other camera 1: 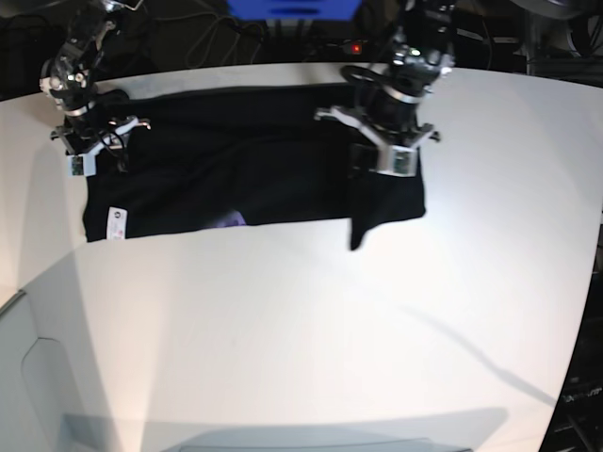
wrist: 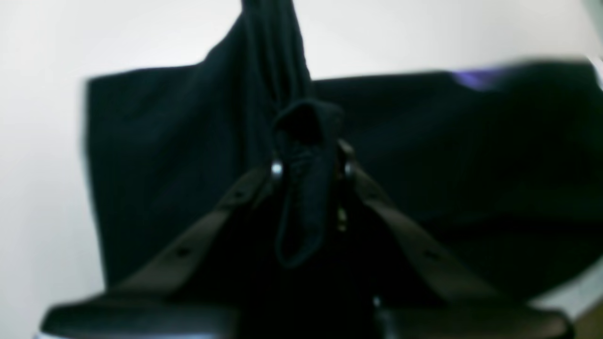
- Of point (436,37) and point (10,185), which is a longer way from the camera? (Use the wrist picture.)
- Point (436,37)
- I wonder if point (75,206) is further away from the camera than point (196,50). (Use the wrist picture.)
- No
